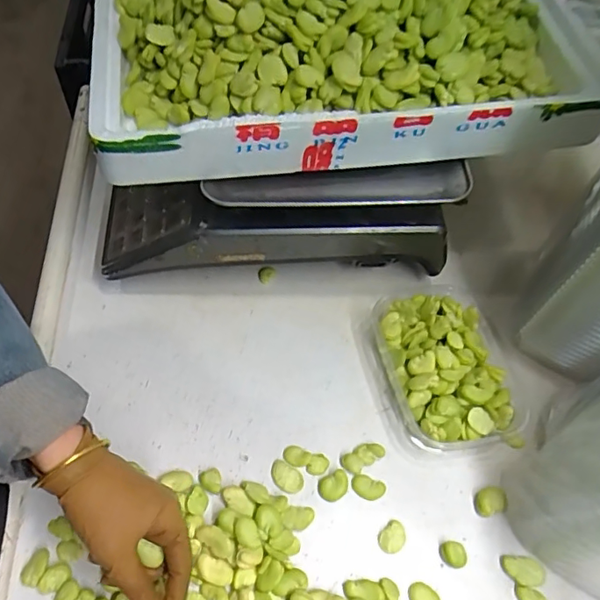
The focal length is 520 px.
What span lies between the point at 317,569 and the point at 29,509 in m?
0.252

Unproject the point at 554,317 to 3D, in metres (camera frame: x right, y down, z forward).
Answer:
(0.219, 0.019, 0.496)

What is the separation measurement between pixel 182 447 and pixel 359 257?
0.820ft

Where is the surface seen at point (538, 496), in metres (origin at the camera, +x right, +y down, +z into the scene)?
(0.185, 0.157, 0.430)

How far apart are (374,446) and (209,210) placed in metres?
0.259

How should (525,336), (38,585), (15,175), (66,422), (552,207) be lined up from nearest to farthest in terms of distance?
1. (66,422)
2. (38,585)
3. (525,336)
4. (552,207)
5. (15,175)

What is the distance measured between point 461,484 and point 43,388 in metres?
0.359

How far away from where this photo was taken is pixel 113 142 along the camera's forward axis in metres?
0.407

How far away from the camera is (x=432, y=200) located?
484 mm

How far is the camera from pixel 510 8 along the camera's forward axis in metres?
0.582

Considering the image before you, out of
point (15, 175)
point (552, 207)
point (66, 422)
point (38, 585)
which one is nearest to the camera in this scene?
point (66, 422)

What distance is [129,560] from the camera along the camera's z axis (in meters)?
0.318

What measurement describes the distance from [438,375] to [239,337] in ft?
0.626

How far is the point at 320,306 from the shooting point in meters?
0.554

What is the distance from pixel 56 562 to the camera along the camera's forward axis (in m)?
0.387

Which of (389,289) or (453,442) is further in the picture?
(389,289)

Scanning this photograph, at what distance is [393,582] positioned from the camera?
411mm

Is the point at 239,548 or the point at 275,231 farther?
the point at 275,231

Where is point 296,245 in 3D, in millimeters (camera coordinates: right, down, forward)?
(-6, -50, 510)

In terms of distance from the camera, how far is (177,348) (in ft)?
1.682

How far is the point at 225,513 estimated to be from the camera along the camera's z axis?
417 millimetres

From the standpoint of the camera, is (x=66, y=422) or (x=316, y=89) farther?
(x=316, y=89)

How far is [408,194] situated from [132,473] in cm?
33.8
